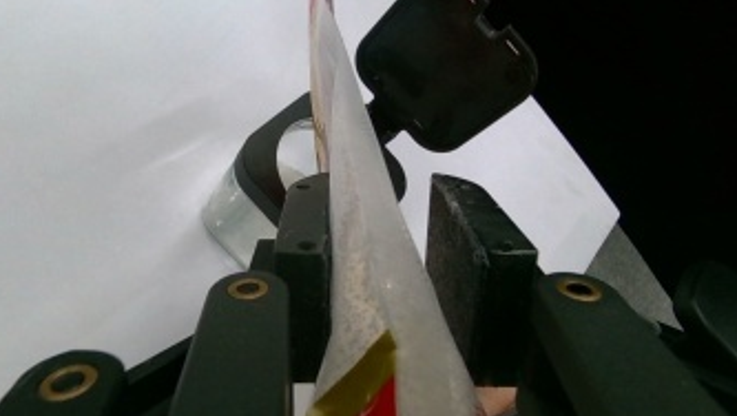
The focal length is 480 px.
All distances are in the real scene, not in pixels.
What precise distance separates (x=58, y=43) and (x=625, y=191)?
1.17 m

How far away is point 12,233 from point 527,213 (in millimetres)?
371

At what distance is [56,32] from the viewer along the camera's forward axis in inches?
10.46

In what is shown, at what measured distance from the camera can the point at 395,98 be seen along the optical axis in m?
0.25

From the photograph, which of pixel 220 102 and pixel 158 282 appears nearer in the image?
pixel 158 282

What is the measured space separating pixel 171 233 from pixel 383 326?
0.22m

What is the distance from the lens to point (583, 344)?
0.07 m

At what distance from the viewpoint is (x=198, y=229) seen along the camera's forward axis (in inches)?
10.71

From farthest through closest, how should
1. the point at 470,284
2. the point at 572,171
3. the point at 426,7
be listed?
the point at 572,171
the point at 426,7
the point at 470,284

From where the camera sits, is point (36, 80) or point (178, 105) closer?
point (36, 80)

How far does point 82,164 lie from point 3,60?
2.80 inches

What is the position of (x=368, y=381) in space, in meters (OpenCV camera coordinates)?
(0.000, 0.027, 0.074)

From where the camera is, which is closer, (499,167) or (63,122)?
(63,122)

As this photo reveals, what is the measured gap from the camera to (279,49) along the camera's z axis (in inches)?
13.67

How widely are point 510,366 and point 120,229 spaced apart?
8.97 inches

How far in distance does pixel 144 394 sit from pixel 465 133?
0.20 m

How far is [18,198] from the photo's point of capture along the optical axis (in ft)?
0.75

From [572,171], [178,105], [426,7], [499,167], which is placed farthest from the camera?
[572,171]

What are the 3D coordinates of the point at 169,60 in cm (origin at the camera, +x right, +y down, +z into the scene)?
(-12.7, -9.4, 29.8)

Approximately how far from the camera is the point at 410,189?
14.49 inches

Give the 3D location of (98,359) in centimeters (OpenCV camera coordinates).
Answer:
(-3.5, 2.0, 6.0)

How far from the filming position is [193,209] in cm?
27.5

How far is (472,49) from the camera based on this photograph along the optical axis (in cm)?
22.0
